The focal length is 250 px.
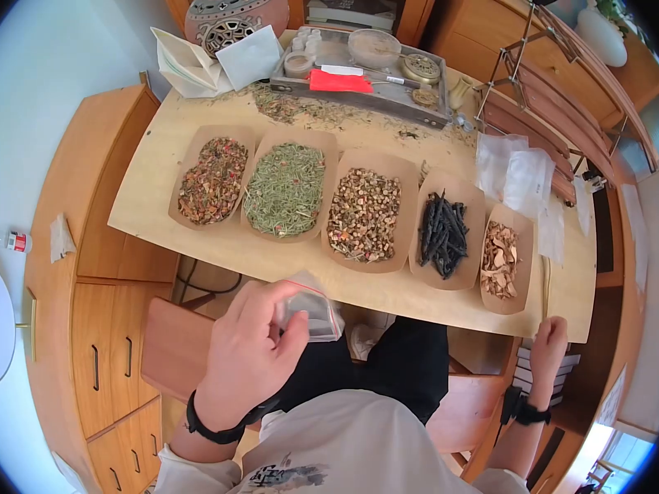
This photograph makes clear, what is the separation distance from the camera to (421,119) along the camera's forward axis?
1.230ft

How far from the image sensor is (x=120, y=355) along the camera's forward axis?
630mm

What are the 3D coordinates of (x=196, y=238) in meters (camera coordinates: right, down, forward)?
(-0.209, -0.013, 0.361)

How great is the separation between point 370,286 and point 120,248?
30.05 inches

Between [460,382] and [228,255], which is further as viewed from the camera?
[460,382]

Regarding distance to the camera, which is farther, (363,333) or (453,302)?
(363,333)

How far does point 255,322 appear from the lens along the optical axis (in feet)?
0.589

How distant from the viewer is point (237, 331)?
0.176 metres

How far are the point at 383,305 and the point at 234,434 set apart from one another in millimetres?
255

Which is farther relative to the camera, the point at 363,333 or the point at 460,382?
the point at 363,333

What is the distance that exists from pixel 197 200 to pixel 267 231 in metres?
0.120

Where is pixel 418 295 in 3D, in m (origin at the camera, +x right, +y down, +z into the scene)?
(0.130, 0.071, 0.350)

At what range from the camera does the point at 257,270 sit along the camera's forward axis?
34.9cm

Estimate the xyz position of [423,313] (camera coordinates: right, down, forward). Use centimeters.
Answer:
(13.9, 9.8, 34.8)

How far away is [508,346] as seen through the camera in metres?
0.779

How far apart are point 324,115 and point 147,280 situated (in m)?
0.865

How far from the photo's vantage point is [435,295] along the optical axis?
35.0 cm

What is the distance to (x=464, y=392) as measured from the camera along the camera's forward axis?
587 millimetres

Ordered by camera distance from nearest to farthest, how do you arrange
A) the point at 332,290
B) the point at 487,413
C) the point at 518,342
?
the point at 332,290 → the point at 487,413 → the point at 518,342

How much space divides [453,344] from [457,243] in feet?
2.673

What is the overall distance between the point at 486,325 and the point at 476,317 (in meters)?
0.028

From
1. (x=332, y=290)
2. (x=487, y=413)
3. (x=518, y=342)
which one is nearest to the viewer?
(x=332, y=290)

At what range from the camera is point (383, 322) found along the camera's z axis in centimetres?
103.3
